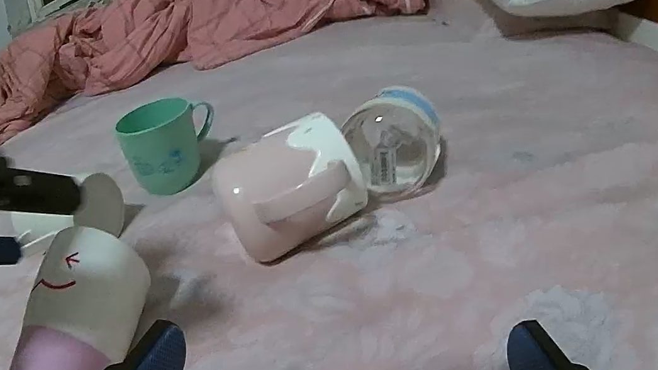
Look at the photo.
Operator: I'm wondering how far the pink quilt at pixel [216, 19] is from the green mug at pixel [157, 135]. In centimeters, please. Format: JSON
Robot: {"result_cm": 79.1}
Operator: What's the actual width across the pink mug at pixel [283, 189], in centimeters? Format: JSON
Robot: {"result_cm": 9.2}
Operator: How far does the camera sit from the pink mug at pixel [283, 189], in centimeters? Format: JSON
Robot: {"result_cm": 24.4}
